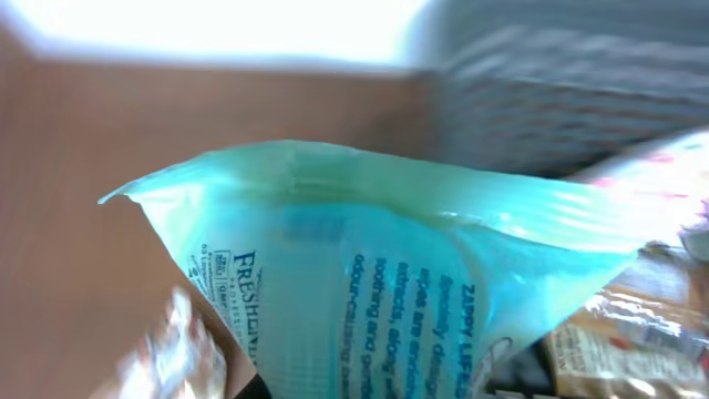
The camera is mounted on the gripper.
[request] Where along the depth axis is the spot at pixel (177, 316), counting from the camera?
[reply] 39.4 cm, roughly.
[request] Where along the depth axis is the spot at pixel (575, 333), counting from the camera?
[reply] 33.7 cm, roughly.
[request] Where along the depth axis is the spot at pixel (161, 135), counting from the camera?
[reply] 49.5 cm, roughly.
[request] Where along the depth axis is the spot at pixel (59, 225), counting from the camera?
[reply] 44.0 cm, roughly.
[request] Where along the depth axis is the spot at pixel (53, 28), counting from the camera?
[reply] 53.2 cm, roughly.
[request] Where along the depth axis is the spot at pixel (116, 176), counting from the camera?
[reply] 46.9 cm, roughly.
